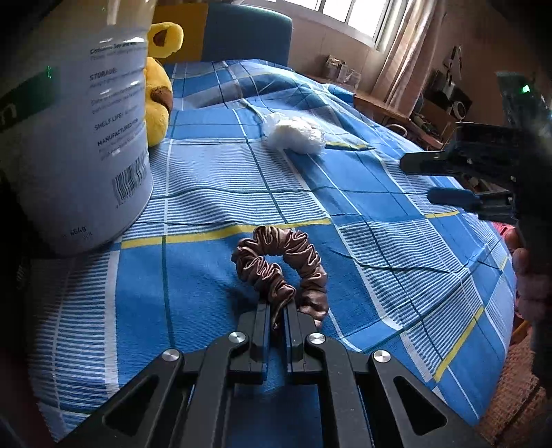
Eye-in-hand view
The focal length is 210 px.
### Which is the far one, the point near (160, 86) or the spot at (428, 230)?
The spot at (428, 230).

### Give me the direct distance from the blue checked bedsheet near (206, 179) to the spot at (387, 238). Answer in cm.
18.0 cm.

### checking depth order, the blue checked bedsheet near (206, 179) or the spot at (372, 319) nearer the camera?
The spot at (372, 319).

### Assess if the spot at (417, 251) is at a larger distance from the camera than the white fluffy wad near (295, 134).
No.

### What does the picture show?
A dark gripper reaches toward a brown, shiny piece of fabric on a blue checked cloth, with a white wad further back and a second gripper on the right.

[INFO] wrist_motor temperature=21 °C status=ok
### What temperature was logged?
The logged wrist motor temperature was 21 °C.

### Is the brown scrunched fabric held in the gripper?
No, it's lying on the cloth.

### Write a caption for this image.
A robot gripper near a brown twisted piece of fabric on a blue checked cloth.

